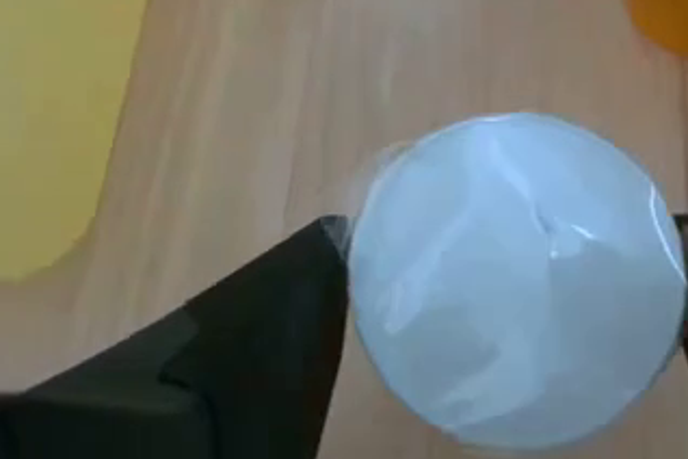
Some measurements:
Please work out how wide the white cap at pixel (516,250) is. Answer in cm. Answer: About 4.2 centimetres across.
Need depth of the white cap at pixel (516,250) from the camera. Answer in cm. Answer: It's about 8.8 centimetres away.
